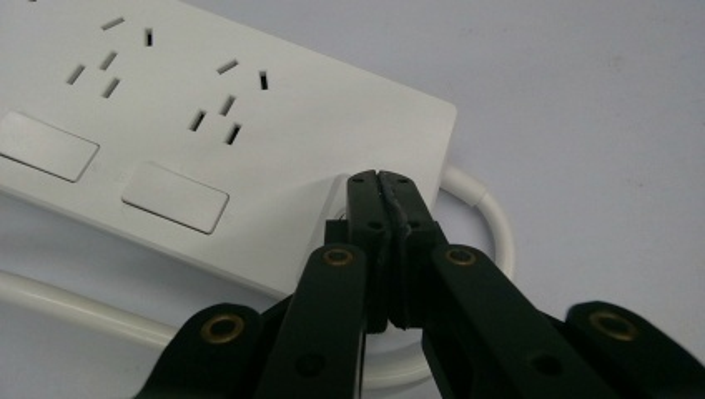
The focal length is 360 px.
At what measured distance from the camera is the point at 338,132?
125 millimetres

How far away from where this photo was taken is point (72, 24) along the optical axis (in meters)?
0.127

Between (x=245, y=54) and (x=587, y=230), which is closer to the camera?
(x=245, y=54)

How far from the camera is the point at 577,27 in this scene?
0.189 m

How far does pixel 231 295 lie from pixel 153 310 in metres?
0.027

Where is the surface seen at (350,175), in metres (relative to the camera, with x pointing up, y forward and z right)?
(0.008, 0.121, -0.001)

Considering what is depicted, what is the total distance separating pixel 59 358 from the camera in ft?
0.379

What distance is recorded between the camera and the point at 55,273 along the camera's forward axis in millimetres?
123

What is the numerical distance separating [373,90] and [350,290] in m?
0.088

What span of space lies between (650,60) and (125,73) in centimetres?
24.5

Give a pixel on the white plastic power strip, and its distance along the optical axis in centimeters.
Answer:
[208,125], 12.0 centimeters

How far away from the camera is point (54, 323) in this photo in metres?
0.118

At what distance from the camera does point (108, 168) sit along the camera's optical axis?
11.2 cm

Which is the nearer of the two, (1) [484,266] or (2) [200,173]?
(1) [484,266]

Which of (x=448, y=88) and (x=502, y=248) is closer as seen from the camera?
(x=502, y=248)

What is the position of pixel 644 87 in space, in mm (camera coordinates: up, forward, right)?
(57, 181, 148)

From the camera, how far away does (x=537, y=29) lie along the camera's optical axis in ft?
0.610

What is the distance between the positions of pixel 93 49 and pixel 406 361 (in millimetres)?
151
